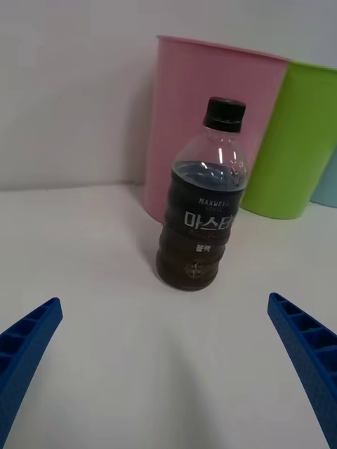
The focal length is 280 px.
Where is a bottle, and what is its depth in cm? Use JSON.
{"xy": [205, 192], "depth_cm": 22.6}
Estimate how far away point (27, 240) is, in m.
0.323
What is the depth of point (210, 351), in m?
0.228
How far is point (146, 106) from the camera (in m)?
0.424
